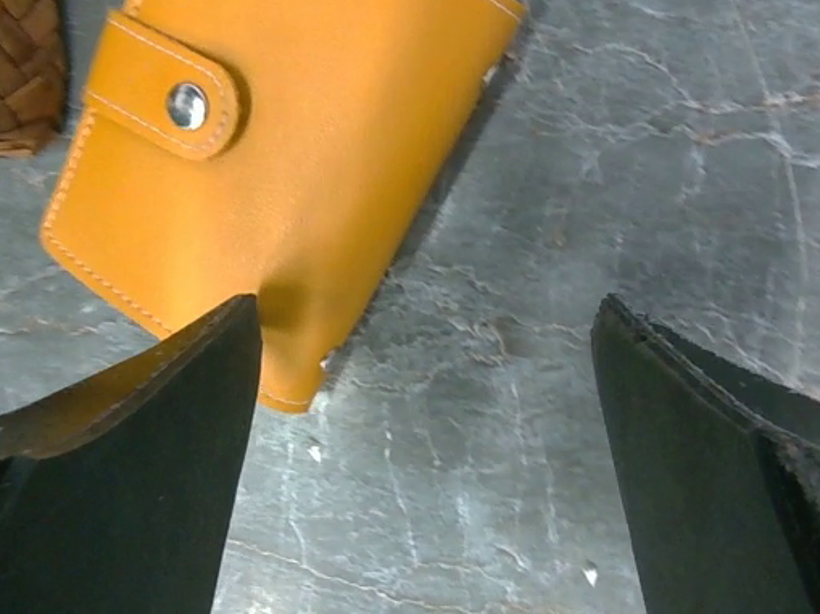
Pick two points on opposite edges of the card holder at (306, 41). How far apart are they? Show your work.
Physical span ≈ 7.7 cm
Edge pixels: (101, 40), (416, 211)
Apparent span = √((416 − 101)² + (211 − 40)²) = 358 px
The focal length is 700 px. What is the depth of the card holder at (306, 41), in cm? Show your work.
Distance from the camera = focal length × physical span / apparent span = 700 × 7.7 / 358 = 15.1 cm
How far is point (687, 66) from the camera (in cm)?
14.4
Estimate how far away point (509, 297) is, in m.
0.159
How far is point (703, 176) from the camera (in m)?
0.146
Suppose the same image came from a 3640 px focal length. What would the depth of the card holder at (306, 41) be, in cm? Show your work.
Distance from the camera = focal length × physical span / apparent span = 3640 × 7.7 / 358 = 78.3 cm
